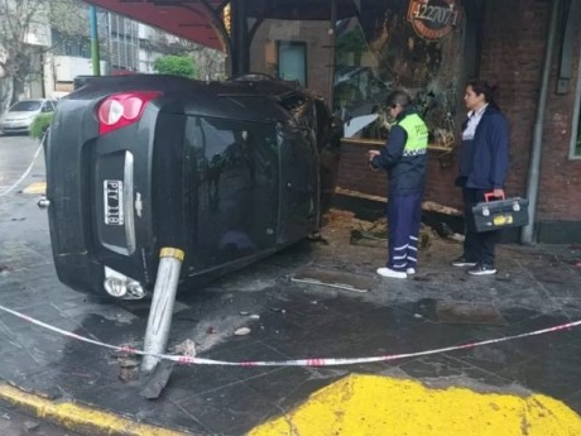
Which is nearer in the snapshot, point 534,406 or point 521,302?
point 534,406

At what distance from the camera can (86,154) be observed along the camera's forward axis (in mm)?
4334

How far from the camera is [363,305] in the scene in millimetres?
5303

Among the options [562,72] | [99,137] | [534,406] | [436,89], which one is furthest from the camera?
[436,89]

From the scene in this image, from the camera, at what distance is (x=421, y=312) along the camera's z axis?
5.13 meters

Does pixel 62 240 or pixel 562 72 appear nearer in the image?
pixel 62 240

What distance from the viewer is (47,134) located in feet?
14.8

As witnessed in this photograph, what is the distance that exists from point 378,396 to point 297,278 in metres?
2.34

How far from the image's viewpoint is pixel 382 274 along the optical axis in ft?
20.1

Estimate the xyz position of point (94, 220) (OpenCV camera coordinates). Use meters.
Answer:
(-1.36, 0.02, 4.45)

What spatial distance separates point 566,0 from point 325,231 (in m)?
3.73

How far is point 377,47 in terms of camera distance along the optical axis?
8.89 m

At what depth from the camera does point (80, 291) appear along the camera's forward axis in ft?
15.6

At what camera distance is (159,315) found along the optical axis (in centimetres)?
391

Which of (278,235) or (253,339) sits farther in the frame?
(278,235)

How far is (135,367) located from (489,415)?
2157 millimetres

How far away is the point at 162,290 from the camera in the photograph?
387 centimetres

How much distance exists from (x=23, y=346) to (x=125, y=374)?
0.94m

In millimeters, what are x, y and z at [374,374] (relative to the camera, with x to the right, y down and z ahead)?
(530, 988, 4046)

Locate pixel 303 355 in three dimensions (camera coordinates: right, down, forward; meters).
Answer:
(0.09, 0.93, 4.32)

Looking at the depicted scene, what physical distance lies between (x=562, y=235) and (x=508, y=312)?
8.52ft

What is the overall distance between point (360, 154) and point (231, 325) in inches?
189

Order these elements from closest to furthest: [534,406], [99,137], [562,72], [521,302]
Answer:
1. [534,406]
2. [99,137]
3. [521,302]
4. [562,72]
